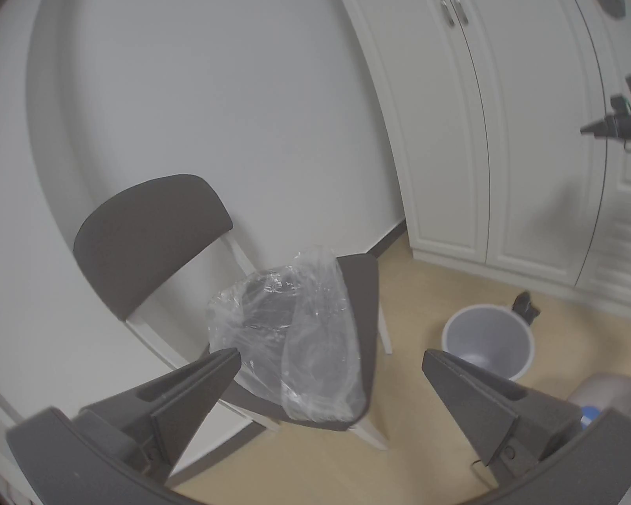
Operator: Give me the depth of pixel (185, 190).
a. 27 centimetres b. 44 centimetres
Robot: b.
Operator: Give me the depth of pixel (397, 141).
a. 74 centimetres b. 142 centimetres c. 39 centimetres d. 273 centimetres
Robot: a.
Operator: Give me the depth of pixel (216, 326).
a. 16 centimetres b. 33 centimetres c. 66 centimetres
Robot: b.
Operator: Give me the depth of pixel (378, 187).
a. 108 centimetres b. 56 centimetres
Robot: a.
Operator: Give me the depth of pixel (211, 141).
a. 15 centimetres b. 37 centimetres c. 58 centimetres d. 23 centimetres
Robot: c.
